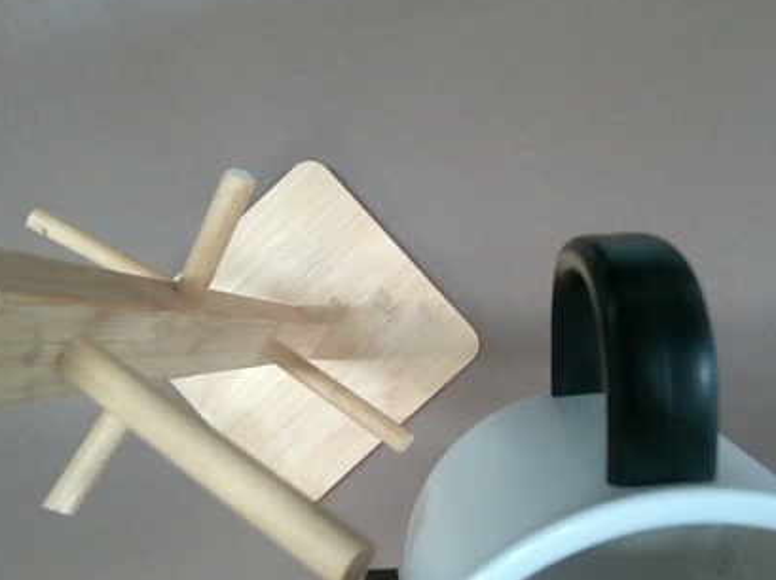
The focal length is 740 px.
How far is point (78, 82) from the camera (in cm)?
45.9
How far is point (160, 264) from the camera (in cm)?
46.1
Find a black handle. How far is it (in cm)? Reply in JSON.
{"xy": [634, 355], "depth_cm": 10.5}
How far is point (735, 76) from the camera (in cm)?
45.6
